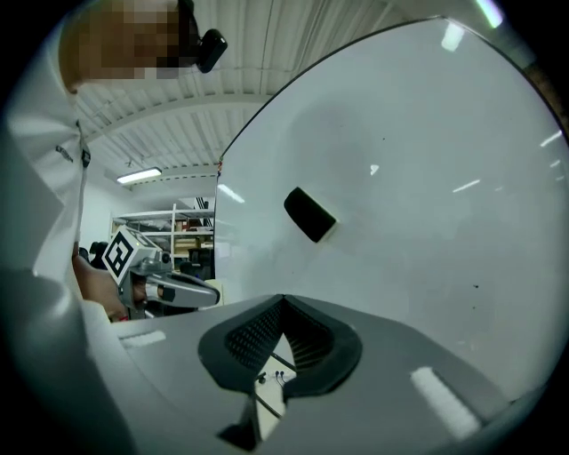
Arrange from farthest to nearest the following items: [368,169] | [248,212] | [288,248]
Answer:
[248,212]
[288,248]
[368,169]

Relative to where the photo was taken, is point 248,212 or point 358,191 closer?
point 358,191

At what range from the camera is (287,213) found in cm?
31.3

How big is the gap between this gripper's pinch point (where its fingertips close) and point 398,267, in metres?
0.177

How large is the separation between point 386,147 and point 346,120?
0.363 feet

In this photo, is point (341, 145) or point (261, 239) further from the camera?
point (261, 239)

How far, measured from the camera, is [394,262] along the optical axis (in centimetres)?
16.2

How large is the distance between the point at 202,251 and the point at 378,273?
1387 mm

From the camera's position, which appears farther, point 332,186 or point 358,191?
point 332,186

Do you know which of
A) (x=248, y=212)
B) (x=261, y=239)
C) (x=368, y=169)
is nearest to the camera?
(x=368, y=169)

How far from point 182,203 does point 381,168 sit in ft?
14.885

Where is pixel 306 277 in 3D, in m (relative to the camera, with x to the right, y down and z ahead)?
(0.041, 0.102, 0.262)

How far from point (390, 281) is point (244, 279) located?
0.399 meters

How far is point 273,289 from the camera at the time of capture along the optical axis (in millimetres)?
321

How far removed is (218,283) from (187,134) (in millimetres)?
2627

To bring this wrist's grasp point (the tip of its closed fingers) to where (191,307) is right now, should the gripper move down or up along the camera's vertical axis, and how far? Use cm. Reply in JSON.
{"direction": "down", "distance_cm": 6.0}

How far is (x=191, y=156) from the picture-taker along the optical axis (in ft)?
7.793

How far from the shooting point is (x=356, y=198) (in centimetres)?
20.9

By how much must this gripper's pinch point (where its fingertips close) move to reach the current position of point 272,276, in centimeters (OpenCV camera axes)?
(-2.7, 7.2, 22.1)

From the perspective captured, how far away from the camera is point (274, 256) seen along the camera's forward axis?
0.330 metres

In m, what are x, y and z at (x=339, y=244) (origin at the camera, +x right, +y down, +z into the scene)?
(0.092, 0.030, 0.223)

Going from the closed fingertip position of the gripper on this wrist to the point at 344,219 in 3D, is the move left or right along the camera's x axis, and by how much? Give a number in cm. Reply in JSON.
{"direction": "right", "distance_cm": 10.8}

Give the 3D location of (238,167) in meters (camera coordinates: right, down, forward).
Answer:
(-0.206, -0.262, 0.538)

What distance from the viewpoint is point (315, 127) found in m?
0.277

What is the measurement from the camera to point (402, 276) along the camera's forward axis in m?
0.151

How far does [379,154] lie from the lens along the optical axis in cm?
18.3

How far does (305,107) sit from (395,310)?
19.79 inches
